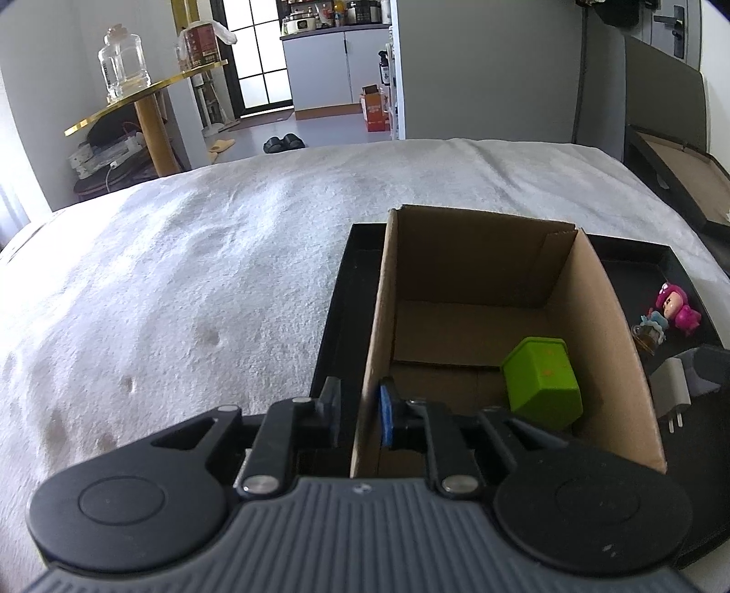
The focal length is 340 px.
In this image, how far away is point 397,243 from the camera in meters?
0.243

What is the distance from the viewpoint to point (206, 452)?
0.066 m

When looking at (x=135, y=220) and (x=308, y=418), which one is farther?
(x=135, y=220)

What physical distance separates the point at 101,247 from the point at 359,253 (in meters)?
0.499

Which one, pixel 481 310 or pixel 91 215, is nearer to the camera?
pixel 481 310

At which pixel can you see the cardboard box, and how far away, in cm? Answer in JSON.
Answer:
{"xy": [479, 273], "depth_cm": 25.0}

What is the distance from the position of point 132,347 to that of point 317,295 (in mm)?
209

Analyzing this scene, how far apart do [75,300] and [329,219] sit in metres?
0.412

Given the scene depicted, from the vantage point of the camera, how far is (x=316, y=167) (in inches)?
22.93

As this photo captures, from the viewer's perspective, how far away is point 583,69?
1044 mm

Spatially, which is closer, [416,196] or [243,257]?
[243,257]

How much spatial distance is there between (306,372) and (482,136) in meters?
1.562

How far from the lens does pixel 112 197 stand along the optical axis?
67.3cm

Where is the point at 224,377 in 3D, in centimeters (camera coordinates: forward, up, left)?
(26.1, -6.3, 11.1)

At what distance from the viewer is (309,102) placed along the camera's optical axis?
92.09 inches

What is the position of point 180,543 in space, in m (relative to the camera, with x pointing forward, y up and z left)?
(0.039, -0.040, 0.029)

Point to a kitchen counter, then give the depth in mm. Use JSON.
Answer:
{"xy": [332, 68], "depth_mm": 2120}

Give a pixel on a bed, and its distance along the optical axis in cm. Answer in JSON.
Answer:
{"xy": [227, 273], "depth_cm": 37.0}

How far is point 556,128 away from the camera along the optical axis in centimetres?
132.1

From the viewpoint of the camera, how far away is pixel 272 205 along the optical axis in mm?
495
